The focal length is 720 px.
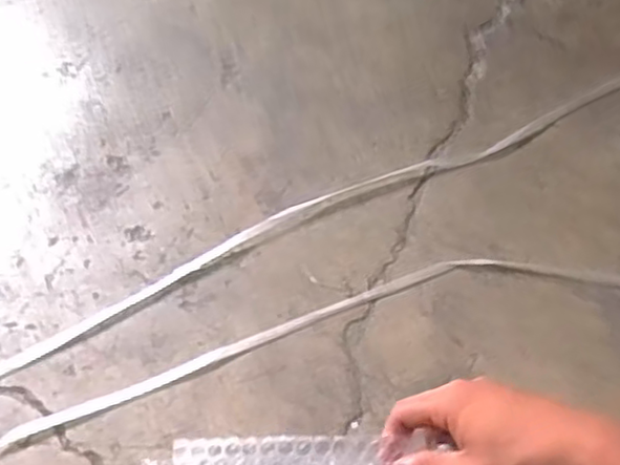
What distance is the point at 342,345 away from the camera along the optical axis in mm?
688

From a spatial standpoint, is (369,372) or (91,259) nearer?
(369,372)

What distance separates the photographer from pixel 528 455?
384mm

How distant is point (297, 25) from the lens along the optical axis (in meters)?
0.94

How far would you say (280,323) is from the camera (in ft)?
2.33

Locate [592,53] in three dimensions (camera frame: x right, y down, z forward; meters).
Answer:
(0.342, -0.217, 0.860)

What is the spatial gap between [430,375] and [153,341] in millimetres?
274

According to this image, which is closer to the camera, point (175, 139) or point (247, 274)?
point (247, 274)

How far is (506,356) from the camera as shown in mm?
661

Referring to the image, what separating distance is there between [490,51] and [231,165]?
0.35 meters

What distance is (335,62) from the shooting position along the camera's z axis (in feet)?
2.94

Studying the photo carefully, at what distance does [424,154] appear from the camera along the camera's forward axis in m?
0.81

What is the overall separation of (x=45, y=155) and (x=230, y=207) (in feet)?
0.79

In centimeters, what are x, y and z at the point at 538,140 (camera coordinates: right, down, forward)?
(25.6, -10.3, 79.2)

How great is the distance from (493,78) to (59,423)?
60.9 centimetres

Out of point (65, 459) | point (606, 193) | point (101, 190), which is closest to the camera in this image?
point (65, 459)

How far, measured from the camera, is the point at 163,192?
823 mm

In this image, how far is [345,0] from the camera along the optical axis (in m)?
0.95

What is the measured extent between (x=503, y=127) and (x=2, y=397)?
59.3 centimetres

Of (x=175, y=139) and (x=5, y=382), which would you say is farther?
(x=175, y=139)

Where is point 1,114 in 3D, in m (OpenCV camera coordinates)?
(-0.368, -0.138, 0.922)

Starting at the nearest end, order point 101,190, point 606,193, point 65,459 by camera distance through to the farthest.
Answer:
point 65,459
point 606,193
point 101,190

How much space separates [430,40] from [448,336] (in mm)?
405
